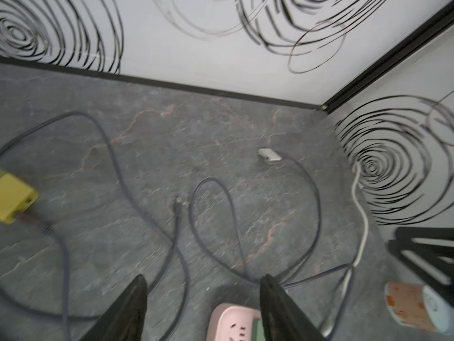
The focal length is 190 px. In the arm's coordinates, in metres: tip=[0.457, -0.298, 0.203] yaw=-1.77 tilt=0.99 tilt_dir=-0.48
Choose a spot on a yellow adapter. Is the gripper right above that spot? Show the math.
Yellow adapter: pixel (0, 194)
Spot straight below the gripper: (148, 276)
Gap right in the image: about -0.172 m
Gap up in the image: about 0.077 m
Image right, in the arm's axes = (cos(yaw), sin(yaw)) = (cos(-1.77), sin(-1.77)) = (-0.198, -0.980)
Image up, in the arm's axes = (-sin(yaw), cos(yaw)) = (0.980, -0.198)
Move = gap right * image right + gap up * image up = -0.172 * (-0.198, -0.980) + 0.077 * (0.980, -0.198) = (0.110, 0.153) m
New position = tip + move = (0.457, -0.298) + (0.110, 0.153) = (0.567, -0.145) m
Distance to move = sqrt(0.110^2 + 0.153^2) = 0.188 m
Lined up (within 0.02 m)? 0.188 >= 0.02, so no
